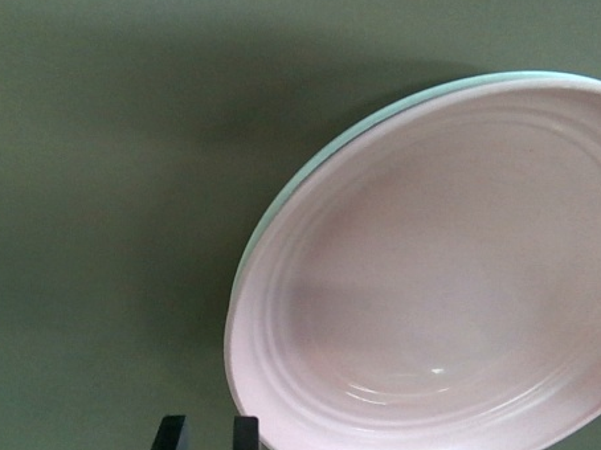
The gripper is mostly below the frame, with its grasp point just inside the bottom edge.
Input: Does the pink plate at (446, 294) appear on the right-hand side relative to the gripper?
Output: Yes.
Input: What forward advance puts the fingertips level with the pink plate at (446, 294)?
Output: About 7.0 cm.
